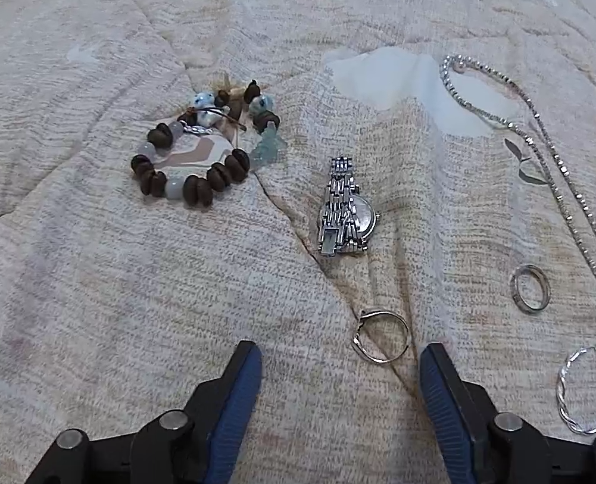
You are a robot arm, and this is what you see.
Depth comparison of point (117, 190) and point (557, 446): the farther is point (117, 190).
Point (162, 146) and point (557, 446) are 169 mm apart.
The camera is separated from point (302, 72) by 176 mm.
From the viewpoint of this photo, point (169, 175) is 139 mm away.
